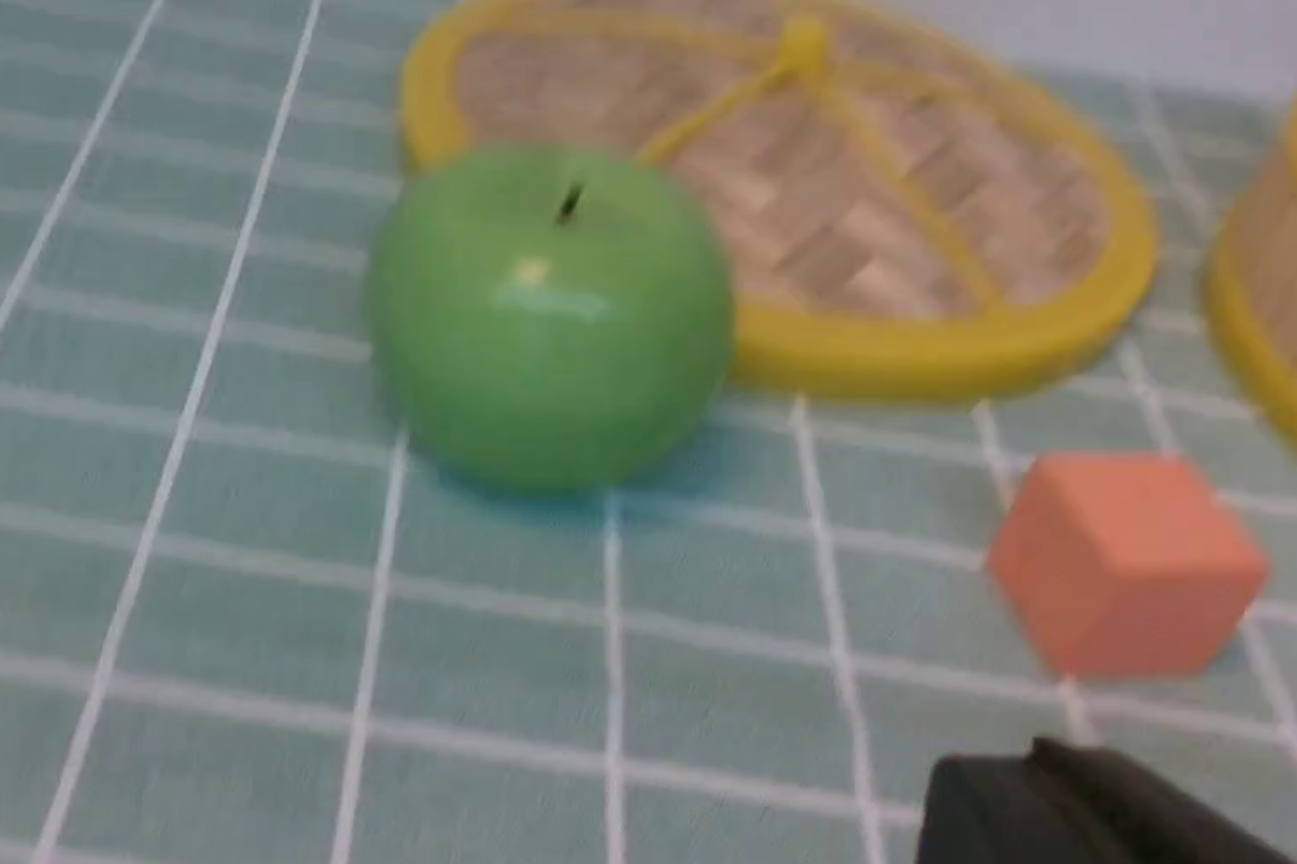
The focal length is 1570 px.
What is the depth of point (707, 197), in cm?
40.3
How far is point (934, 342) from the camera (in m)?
0.387
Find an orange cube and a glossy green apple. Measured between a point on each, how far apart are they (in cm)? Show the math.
Orange cube: pixel (1125, 563), depth ~ 30.7 cm
Glossy green apple: pixel (551, 310), depth ~ 30.0 cm
Offset across the image ~ 12.2 cm
Depth offset = 30.7 - 30.0 = 0.7 cm
Distance = sqrt(offset across the image**2 + depth offset**2) = sqrt(12.2**2 + 0.7**2) = 12.2 cm
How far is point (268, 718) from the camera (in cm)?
28.4
